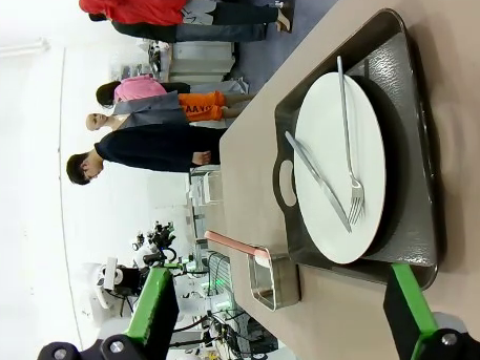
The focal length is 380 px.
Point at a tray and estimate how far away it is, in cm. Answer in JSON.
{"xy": [381, 53], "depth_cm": 42.1}
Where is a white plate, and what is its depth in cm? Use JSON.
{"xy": [320, 134], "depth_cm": 55.2}
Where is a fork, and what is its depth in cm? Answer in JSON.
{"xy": [357, 189], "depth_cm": 46.9}
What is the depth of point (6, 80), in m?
4.212
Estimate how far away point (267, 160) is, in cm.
84.9
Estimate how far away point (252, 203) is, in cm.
98.7
